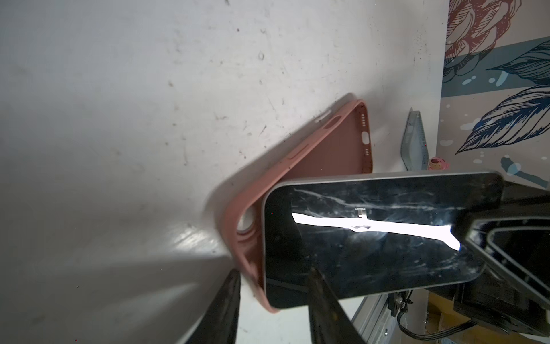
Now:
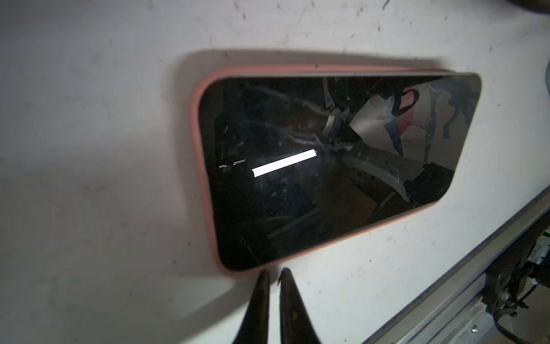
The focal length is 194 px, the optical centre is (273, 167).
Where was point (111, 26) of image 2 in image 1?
[158, 182]
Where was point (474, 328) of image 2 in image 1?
[386, 332]
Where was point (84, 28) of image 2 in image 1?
[138, 188]
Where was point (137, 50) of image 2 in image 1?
[174, 195]
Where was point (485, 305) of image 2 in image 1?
[390, 311]
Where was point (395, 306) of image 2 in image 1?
hidden
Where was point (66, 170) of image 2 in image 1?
[100, 307]
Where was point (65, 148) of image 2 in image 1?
[104, 286]
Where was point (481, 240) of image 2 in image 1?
hidden
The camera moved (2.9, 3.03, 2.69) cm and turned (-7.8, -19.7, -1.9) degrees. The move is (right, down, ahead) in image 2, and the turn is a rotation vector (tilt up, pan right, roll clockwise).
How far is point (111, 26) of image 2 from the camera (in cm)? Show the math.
Match in image 1: (158, 182)
Lens distortion: small, but non-square pixels can throw off triangulation
Estimated depth: about 5.3 cm
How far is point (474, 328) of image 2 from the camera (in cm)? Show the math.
Match in image 1: (386, 332)
Lens distortion: small, but non-square pixels can throw off triangulation
Estimated depth: about 23.2 cm
